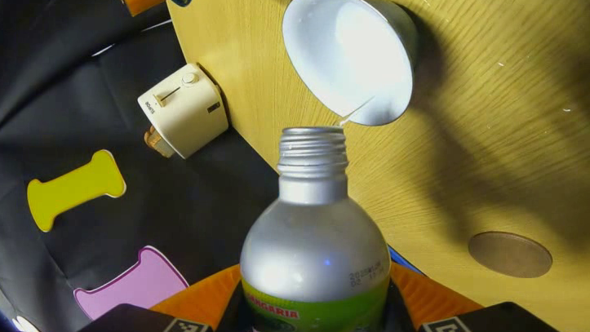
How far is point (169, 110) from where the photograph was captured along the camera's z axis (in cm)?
45.1

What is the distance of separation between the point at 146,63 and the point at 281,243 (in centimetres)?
84.3

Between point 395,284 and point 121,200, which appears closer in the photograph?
point 395,284

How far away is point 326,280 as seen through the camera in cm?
7.8

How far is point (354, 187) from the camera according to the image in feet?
1.158

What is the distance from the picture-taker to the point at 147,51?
0.683m

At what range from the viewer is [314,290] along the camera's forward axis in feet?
0.255

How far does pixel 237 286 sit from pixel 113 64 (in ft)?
2.930

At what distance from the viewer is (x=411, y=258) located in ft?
1.250

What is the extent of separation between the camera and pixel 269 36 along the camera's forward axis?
0.784ft

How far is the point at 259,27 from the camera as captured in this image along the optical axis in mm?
241

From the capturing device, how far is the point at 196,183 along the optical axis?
1.794 feet

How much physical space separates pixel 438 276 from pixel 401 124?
1.116 ft

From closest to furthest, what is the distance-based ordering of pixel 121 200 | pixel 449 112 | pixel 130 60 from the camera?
pixel 449 112 < pixel 121 200 < pixel 130 60

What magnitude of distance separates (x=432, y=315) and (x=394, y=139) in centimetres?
16.8

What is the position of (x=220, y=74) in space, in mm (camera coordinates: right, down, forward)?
(-140, -186, 443)

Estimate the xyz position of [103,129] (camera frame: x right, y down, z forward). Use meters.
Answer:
(-0.534, -0.098, 0.576)

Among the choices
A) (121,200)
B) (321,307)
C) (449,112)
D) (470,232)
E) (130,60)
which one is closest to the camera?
(321,307)

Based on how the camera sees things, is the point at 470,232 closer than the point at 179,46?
Yes

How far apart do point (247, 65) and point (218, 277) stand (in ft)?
1.000

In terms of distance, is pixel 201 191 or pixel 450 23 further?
pixel 201 191

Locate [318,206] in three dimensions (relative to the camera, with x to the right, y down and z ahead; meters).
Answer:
(0.008, 0.016, 0.091)

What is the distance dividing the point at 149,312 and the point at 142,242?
467mm
